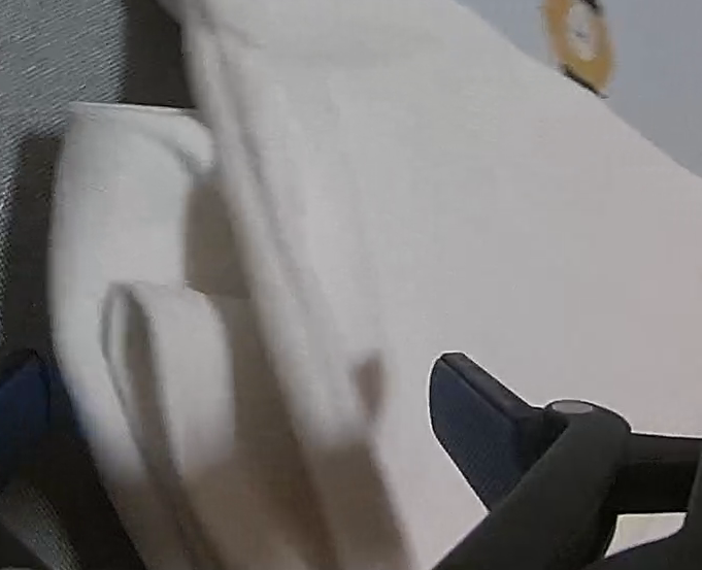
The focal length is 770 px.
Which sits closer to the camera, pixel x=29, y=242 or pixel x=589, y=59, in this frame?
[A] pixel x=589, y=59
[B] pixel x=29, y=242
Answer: B
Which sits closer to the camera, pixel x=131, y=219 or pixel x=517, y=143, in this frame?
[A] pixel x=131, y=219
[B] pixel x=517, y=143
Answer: A
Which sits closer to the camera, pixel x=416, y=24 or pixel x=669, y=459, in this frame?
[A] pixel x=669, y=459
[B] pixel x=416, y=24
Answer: A
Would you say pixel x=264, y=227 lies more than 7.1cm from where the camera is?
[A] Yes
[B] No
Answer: A
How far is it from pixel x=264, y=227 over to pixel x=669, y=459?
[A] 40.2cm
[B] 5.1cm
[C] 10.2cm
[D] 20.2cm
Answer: C
